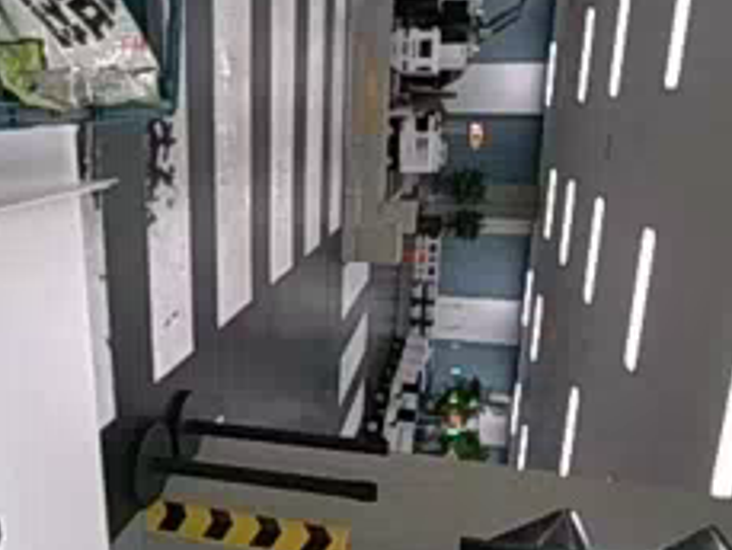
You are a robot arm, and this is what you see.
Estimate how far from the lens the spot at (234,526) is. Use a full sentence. The distance from the camera to the spot at (234,526) is 252 centimeters.
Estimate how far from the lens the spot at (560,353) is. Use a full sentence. The distance from the camera to the spot at (560,353) is 1027 centimeters.
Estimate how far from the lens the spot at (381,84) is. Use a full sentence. The distance from the camera to the spot at (381,84) is 759 centimeters.
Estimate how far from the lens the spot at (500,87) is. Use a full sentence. The distance from the camera to the spot at (500,87) is 1462 centimeters.
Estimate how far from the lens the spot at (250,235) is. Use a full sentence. The distance from the camera to the spot at (250,235) is 379 centimeters.
